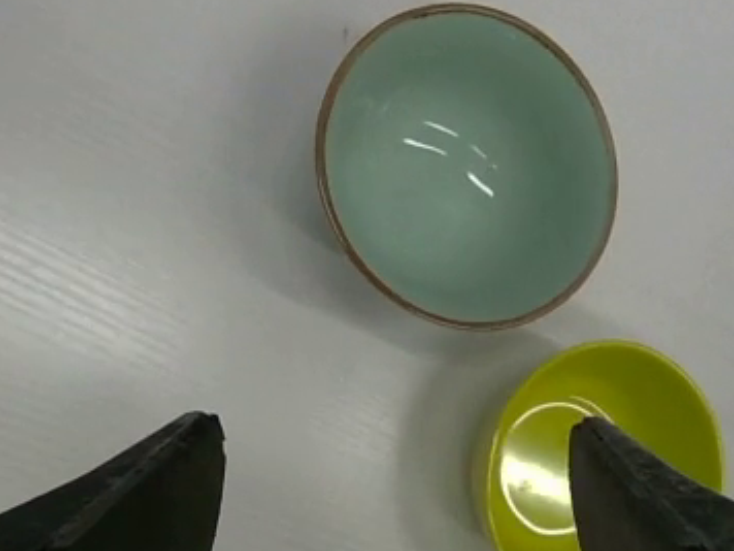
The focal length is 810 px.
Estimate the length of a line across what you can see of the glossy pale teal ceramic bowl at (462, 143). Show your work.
Real size: about 11.9 cm
Edges: (465, 5), (465, 327)
Size in pixels = 327 - 5 = 322 px
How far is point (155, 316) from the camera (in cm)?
30.9
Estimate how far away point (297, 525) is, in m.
0.326
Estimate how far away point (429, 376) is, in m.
0.349
